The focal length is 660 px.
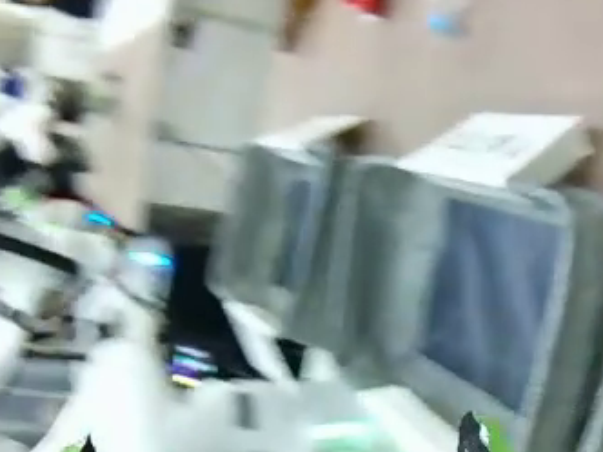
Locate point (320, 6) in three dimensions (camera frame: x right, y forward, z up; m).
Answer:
(0.032, 0.963, 0.331)

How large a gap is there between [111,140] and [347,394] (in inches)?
58.32

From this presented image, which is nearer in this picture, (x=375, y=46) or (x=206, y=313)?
(x=375, y=46)

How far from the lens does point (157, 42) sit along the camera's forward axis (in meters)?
1.845

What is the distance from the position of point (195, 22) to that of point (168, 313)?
1.288 meters

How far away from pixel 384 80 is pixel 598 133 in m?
0.340

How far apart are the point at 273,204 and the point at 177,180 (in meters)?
1.821

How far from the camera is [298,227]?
37.28 inches

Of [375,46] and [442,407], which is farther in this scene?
[375,46]

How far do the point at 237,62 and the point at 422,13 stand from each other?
2.058 metres

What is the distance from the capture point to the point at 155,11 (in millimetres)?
1867

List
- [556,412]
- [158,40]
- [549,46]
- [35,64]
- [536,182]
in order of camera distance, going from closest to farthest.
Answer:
[556,412]
[536,182]
[549,46]
[158,40]
[35,64]

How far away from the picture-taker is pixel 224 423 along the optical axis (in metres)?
0.890

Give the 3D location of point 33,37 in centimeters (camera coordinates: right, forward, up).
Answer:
(-220.2, 510.3, 162.4)

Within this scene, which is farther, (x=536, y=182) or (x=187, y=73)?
(x=187, y=73)

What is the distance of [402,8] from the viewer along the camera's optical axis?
0.770m

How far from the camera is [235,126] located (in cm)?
271.5

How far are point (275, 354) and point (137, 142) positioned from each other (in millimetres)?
1276

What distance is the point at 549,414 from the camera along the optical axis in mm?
419

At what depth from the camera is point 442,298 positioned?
0.631 m

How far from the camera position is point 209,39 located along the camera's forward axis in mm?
2667

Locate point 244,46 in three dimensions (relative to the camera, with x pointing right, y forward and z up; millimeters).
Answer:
(-231, 2710, 756)

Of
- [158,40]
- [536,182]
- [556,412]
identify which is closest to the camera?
[556,412]
